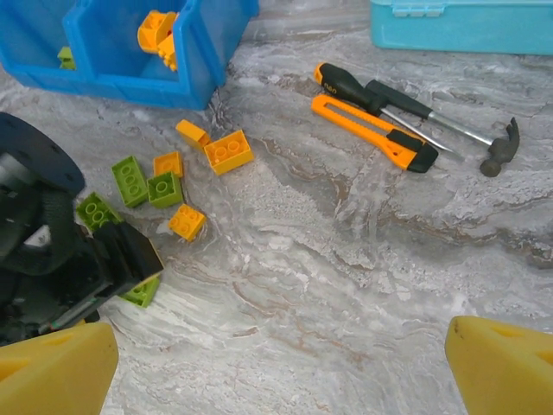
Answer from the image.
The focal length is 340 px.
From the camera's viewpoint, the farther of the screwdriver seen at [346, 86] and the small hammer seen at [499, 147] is the screwdriver.
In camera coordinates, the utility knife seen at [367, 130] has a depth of 36.6 centimetres.
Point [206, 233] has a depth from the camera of 36.5 centimetres.
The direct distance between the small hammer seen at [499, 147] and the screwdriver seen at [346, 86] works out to 16.9 centimetres.
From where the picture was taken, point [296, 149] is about 38.8 centimetres away.
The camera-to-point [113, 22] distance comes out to 42.9 centimetres.
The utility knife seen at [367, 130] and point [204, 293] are 24.3 centimetres apart.
